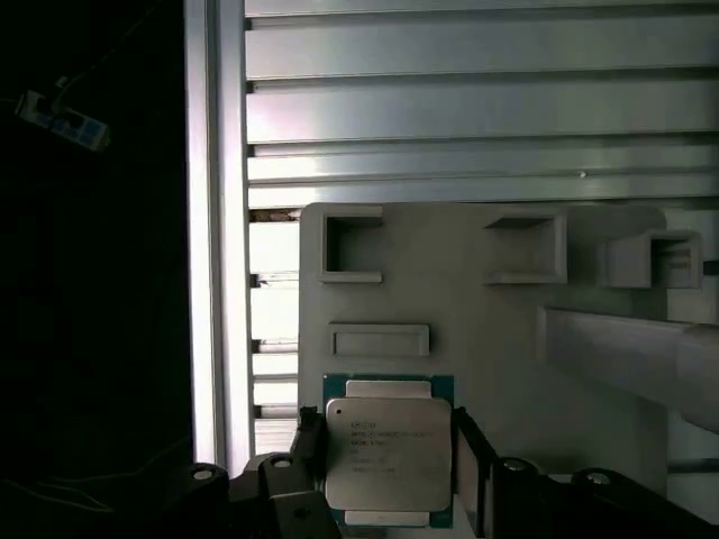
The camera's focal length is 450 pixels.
### How much distance separates the camera from the surface at 326,45 in centimetres?
The camera is 27.2 cm from the surface at 326,45.

### Estimate the distance between the camera and the surface at 408,60. Answer in centimetres.
Its depth is about 27.1 cm.

### Give me the depth of the surface at 162,248. Answer in centimetres.
It's about 110.2 cm away.

### If I drew a straight line from the surface at 280,100 to the surface at 408,60, how long would it be in centimetres?
Around 8.2 cm.

### From where this photo was taken, how far away is the surface at 280,100 in centimetres?
Its depth is about 27.3 cm.

### depth of the surface at 240,152
Answer in centimetres.
27.2 cm or so.

### What's the as-the-crow-flies distance from the surface at 162,248 to the surface at 240,152 in centimetres?
Approximately 92.7 cm.

### How far away from the viewer does the surface at 679,194 sit in centimetres?
That's 26.6 cm.

